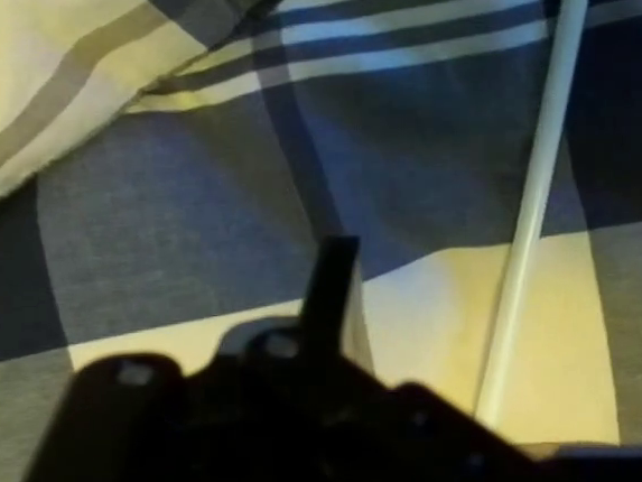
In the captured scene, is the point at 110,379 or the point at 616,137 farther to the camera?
the point at 616,137

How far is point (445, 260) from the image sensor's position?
242mm

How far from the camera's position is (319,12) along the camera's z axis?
0.227 meters

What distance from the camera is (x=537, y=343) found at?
24.6 centimetres

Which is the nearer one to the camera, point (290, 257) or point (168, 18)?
point (168, 18)

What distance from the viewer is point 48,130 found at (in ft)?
0.717

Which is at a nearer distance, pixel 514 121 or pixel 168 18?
pixel 168 18

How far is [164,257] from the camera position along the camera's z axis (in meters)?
0.240

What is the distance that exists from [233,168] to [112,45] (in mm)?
47

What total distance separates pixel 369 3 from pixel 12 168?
4.07 inches

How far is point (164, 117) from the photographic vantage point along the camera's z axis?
0.784ft

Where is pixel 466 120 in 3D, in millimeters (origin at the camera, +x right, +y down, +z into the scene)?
(41, -34, 229)

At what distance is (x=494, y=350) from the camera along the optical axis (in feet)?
0.800

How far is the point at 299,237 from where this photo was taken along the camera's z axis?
0.238 metres

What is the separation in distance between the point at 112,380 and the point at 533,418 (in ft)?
0.579

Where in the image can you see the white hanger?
(551,123)

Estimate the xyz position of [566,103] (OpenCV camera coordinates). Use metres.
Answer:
(0.068, -0.038, 0.219)

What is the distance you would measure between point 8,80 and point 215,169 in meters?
0.058
